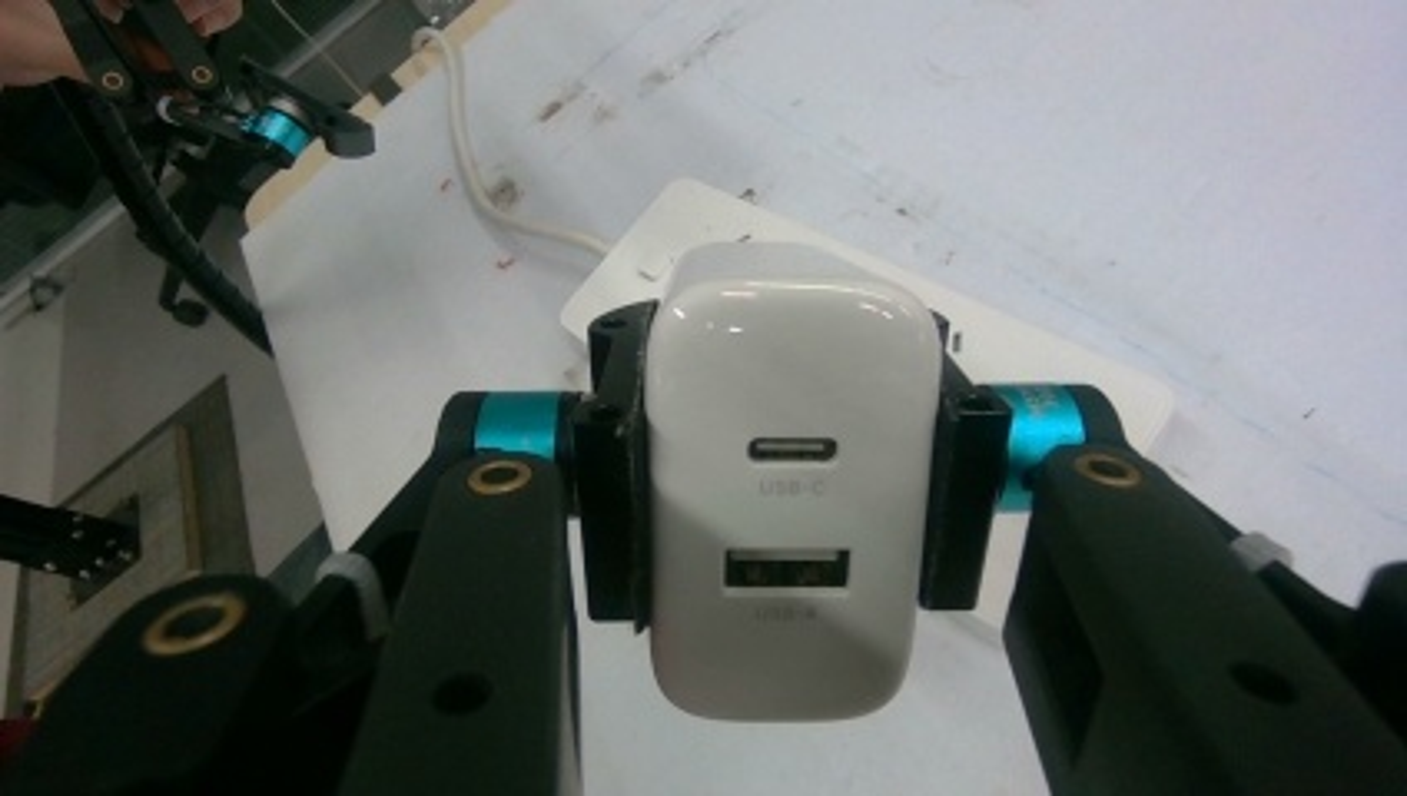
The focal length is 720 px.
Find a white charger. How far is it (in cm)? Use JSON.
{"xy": [794, 356], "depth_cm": 8.5}
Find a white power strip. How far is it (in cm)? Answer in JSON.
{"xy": [1010, 353], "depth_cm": 22.4}
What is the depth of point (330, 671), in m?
0.06
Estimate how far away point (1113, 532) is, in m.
0.07
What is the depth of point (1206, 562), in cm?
6.3
